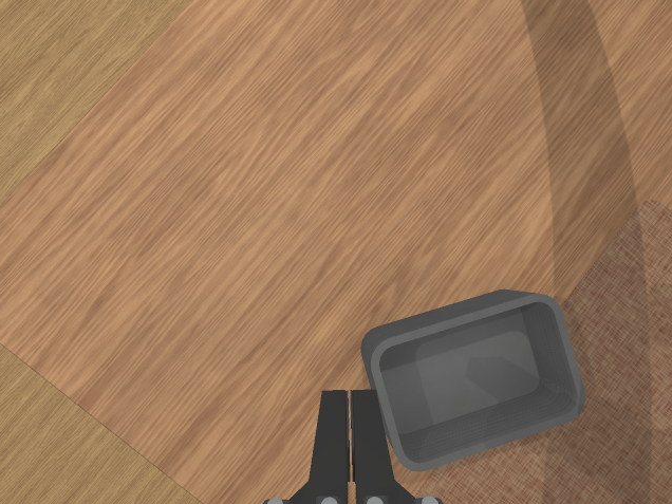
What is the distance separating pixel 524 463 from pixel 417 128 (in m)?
0.285

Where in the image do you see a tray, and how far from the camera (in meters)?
(472,376), 0.299 meters

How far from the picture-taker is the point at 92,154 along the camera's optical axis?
0.935ft

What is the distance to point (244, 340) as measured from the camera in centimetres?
29.0

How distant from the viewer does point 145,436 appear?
281 mm

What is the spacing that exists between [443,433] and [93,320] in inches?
10.80

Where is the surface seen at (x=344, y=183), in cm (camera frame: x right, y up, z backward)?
(0.7, 5.5, -30.0)

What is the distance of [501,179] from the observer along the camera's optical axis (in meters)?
0.311

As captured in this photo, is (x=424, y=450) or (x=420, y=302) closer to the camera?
(x=424, y=450)

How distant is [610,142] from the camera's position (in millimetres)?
320

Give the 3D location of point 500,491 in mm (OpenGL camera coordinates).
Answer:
(132, -193, -301)

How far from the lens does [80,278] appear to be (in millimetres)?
281

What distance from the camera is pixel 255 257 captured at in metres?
0.292

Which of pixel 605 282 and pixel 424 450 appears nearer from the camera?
pixel 424 450

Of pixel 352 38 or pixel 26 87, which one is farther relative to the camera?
pixel 26 87

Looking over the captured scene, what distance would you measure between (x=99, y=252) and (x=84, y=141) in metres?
0.085

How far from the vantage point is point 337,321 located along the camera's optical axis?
0.296 metres

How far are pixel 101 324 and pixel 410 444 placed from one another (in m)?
0.246
